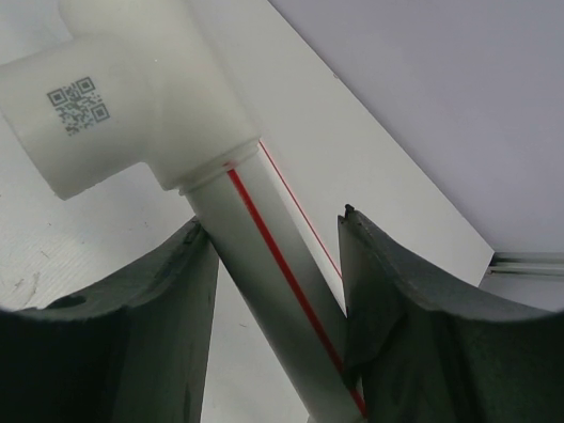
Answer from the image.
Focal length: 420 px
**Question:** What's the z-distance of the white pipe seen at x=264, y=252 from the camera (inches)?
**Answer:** Approximately 4.7 in.

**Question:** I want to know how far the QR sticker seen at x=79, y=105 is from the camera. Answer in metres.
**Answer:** It's 0.099 m away.

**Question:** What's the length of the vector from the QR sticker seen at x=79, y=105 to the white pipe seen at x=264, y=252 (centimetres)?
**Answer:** ~6.1 cm

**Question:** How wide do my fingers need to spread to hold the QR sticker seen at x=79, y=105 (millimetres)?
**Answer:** Somewhere near 10 mm.

